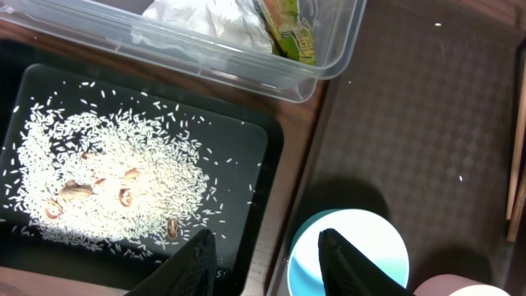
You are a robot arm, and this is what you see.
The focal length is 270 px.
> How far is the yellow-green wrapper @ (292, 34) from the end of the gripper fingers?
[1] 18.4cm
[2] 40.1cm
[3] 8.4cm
1
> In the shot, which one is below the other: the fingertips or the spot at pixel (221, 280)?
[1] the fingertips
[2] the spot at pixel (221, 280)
2
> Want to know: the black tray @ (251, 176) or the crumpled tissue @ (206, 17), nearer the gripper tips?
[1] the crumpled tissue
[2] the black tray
2
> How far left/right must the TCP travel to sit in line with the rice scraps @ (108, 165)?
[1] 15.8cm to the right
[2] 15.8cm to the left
2
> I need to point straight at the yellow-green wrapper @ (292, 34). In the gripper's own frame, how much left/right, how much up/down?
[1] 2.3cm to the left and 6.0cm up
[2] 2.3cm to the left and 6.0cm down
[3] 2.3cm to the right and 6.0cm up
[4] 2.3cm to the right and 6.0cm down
3
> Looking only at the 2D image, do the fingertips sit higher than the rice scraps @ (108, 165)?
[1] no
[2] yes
1
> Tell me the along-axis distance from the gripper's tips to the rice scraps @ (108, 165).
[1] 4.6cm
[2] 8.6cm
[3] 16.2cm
3
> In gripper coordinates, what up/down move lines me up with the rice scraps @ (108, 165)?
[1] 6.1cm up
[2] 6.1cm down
2
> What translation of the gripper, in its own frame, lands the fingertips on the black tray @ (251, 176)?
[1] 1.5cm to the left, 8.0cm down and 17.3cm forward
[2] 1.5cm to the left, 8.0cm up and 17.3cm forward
1
